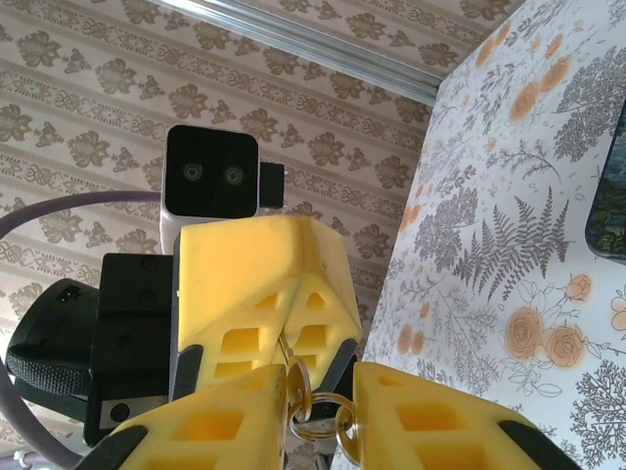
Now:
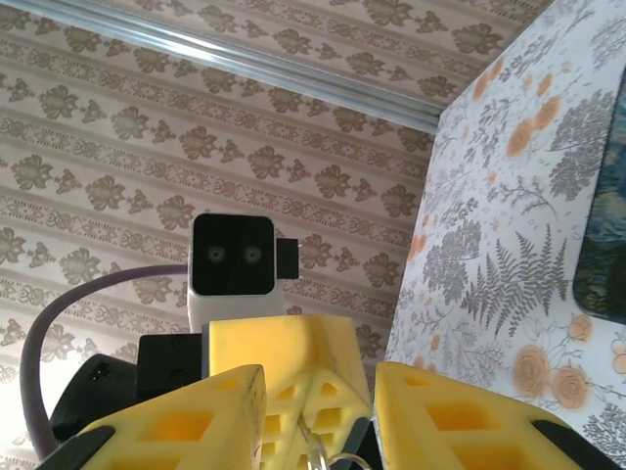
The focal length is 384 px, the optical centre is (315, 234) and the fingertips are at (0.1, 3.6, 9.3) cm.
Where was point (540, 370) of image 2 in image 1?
[533, 331]
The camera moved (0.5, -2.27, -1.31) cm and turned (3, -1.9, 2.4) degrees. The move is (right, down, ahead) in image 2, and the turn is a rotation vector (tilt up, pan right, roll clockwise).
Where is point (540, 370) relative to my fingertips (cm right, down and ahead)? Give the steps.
In image 1: (533, 331)
Lens distortion: small
Without the rotation = (533, 331) rotated by (-3, 1.9, -2.4) degrees = (558, 345)
Shift in y = 345 - 370 = -25 px
Pixels from centre = 345 - 234 = 111 px
Depth = (focal length * move down - pixels from centre * move ahead) / shift = (384 * (-2.27) - 111 * (-1.31)) / (-25) = (-871.68 - (-145.41)) / (-25) = -726.27 / (-25) = 29.1 cm
Right of the camera ~ 17.3 cm
Down from the camera ~ 10.5 cm
From the fingertips = (right, down, depth) - fingertips = (17.3, 10.5, 29.1) - (0.1, 3.6, 9.3) = (17.2, 6.9, 19.8) cm
Would closing now pinch that exact spot? no
